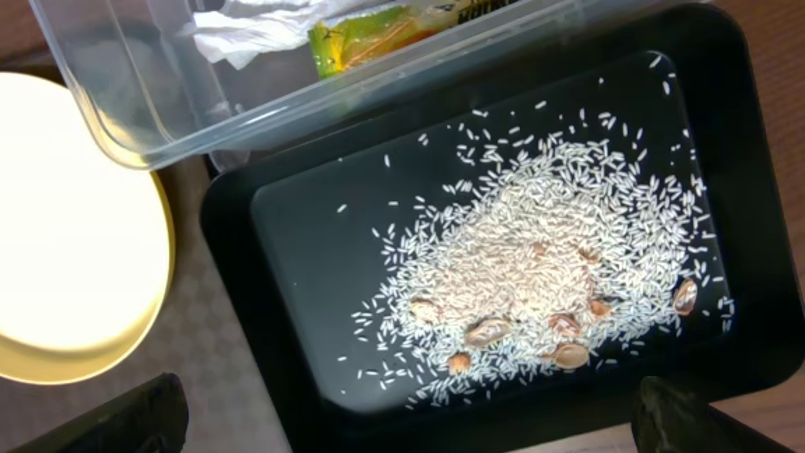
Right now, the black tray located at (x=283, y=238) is 20 centimeters from the gripper tips.
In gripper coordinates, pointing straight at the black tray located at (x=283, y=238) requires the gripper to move down.
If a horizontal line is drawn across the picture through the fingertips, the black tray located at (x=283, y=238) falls above it.
